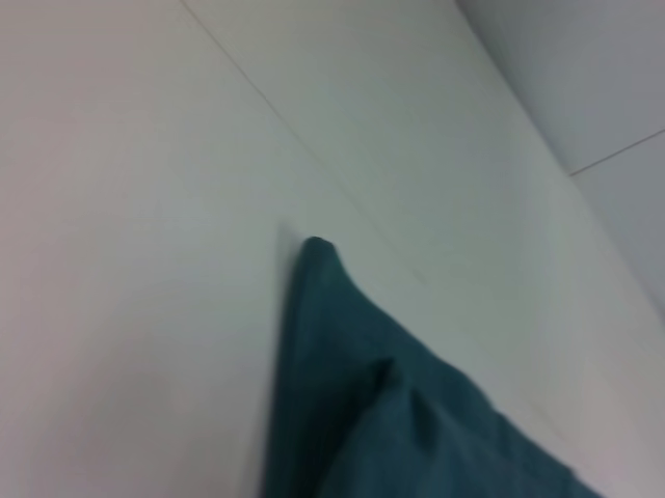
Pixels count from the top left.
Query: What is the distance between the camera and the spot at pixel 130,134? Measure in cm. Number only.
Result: 22.9
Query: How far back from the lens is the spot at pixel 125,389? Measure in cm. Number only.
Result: 18.2
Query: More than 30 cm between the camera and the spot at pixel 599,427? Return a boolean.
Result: True
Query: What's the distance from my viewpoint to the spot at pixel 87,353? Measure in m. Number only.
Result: 0.177
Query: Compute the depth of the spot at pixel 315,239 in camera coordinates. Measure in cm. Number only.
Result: 28.9
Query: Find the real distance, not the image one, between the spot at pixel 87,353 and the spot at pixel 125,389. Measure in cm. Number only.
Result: 1.5
